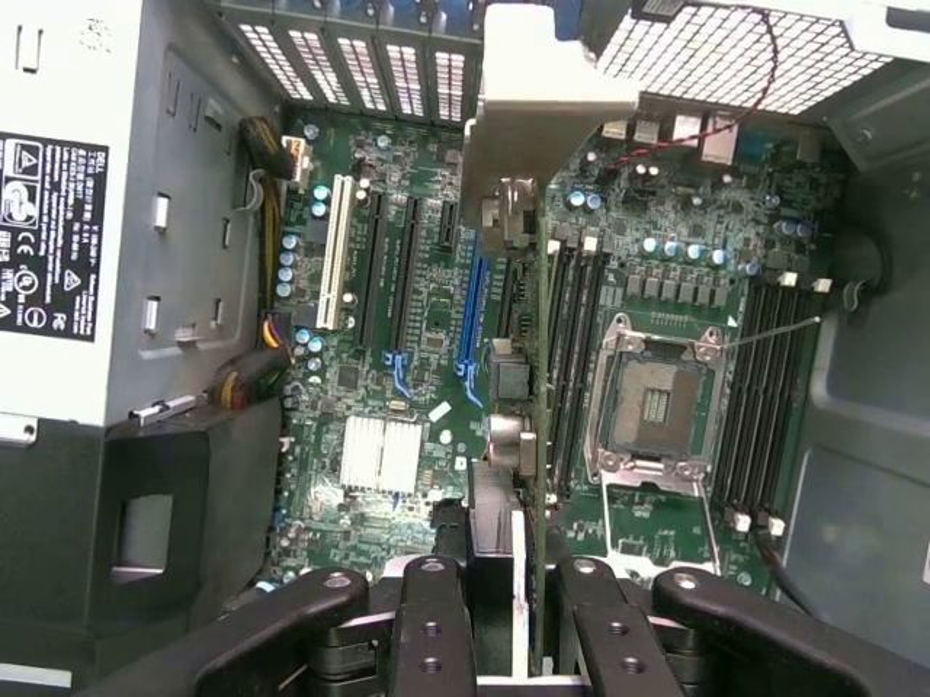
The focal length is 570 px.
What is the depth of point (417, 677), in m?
0.073
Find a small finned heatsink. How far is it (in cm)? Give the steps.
Location: (382, 453)
Endpoints: (341, 449), (419, 459)
Size in pixels = √((419 - 341)² + (459 - 449)²) = 79 px
Physical size ≈ 4.5 cm
Distance from the camera = focal length · physical size / size in pixels = 570 · 4.5 / 79 = 32.5 cm
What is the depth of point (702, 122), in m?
0.302
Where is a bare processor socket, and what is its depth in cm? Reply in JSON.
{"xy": [654, 400], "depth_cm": 33.9}
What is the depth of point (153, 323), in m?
0.214
